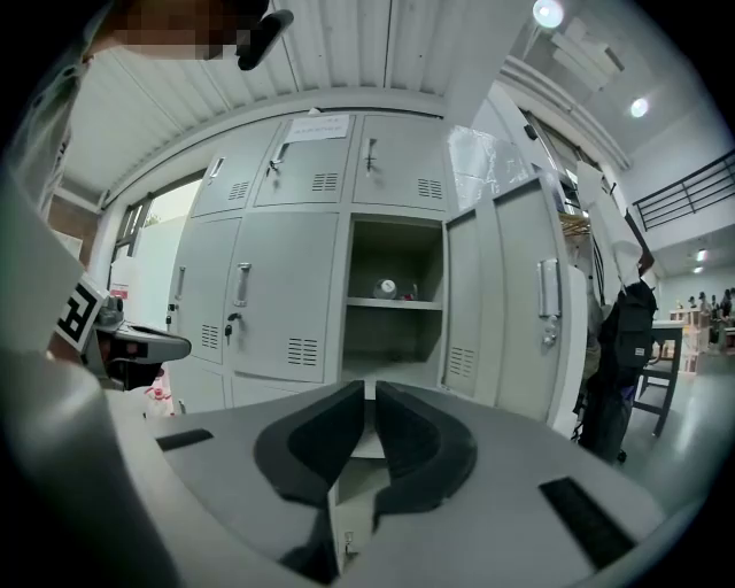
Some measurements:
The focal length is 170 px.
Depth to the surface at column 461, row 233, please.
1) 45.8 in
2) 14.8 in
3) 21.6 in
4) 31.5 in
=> 2
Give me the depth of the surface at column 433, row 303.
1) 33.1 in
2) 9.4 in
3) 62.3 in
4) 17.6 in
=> 4
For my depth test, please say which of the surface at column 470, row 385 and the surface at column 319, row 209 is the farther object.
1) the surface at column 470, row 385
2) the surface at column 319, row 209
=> 2
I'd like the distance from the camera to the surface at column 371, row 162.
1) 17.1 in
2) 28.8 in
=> 1
